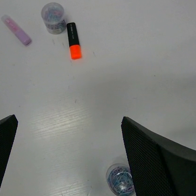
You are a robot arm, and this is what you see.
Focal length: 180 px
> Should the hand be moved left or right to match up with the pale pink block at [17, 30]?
Left
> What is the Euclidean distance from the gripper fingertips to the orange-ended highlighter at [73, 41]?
0.37 m
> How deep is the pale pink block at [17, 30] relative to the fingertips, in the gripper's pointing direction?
0.38 m
